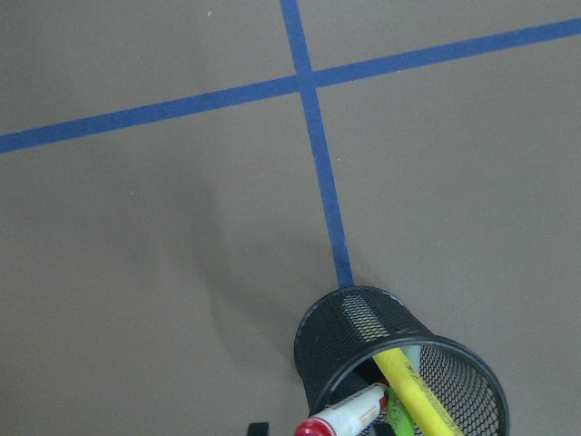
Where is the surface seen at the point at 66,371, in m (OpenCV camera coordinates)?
(-0.141, 0.095, 0.264)

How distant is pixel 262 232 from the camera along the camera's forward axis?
0.265 metres

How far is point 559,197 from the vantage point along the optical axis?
0.912ft

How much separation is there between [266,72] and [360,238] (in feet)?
0.388

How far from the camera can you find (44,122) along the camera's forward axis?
0.247 metres

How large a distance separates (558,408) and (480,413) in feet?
0.478

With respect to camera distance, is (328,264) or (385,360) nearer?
(385,360)

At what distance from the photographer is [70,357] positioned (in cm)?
26.3

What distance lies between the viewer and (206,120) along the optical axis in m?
0.255

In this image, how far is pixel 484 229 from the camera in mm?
276

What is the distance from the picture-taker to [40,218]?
0.253 meters

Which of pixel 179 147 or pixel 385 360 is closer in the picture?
pixel 385 360

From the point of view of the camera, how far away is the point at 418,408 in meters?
0.199

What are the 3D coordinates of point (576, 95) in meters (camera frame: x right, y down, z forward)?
(0.186, -0.080, 0.271)

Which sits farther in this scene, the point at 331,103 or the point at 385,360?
the point at 331,103

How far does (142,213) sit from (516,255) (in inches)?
9.55

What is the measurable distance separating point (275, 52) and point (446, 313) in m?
0.200
